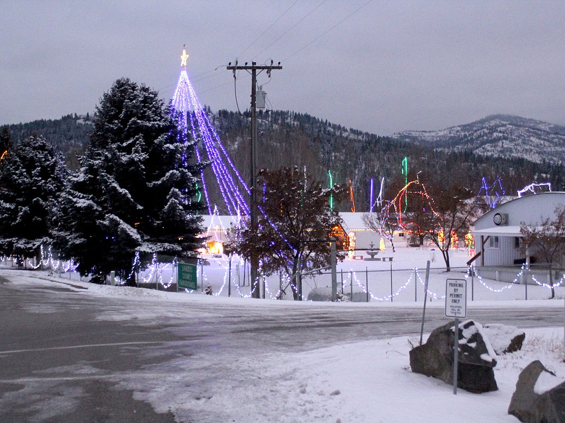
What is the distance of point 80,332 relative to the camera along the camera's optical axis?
1371 cm

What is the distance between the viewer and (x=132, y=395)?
8.16 metres

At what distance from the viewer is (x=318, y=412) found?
23.6 feet

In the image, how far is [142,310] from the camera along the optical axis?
60.6 feet

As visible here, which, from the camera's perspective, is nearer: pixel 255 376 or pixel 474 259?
pixel 255 376

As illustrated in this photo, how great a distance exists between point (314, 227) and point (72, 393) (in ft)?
63.7

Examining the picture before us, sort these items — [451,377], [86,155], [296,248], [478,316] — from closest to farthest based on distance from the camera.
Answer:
1. [451,377]
2. [478,316]
3. [296,248]
4. [86,155]

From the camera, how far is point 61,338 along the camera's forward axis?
1283 centimetres

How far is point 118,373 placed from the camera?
9.47 metres

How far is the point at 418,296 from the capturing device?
30071 millimetres

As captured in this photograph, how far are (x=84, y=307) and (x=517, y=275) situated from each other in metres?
25.3

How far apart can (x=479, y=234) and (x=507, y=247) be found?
2069 millimetres

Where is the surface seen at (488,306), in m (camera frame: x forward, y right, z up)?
(21.85, 7.67, -3.55)

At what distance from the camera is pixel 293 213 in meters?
27.2

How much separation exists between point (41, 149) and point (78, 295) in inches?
1114

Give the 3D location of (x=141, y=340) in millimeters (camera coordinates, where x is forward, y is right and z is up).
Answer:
(12665, -3081, -2831)

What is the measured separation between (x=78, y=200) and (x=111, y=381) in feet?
79.8

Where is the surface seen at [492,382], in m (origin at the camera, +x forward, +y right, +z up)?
(8.11, 2.91, -2.37)

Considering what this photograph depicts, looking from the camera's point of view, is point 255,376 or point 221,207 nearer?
point 255,376

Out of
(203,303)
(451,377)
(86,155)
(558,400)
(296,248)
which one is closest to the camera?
(558,400)

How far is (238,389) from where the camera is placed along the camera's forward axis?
844 centimetres

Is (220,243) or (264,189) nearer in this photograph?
(264,189)

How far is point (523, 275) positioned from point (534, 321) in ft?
58.4
